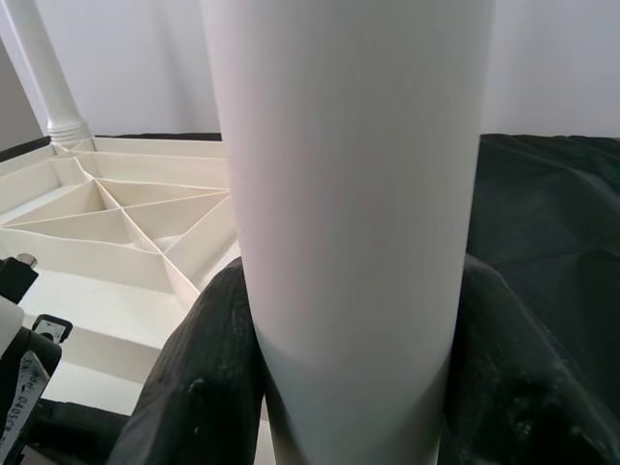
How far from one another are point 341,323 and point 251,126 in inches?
1.18

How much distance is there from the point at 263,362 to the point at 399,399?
0.02 meters

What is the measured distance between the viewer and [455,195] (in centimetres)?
5.6

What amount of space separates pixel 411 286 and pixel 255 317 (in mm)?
25

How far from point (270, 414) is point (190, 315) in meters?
0.02

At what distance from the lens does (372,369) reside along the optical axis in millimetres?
57

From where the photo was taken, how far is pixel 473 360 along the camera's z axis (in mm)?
60

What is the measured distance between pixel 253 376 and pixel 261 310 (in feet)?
0.04

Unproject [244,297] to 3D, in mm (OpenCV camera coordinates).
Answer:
(-11, 12, 66)

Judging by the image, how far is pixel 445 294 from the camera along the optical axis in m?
0.06

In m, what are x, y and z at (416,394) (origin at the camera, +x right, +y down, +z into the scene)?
(0.016, 0.026, 0.061)

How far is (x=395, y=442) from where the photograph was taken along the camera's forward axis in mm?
64

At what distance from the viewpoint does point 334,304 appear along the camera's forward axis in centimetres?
5.3

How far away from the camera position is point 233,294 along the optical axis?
67 millimetres

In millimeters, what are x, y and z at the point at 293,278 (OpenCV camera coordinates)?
(-3, 7, 54)

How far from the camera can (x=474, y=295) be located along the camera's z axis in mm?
64

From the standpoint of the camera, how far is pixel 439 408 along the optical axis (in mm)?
68
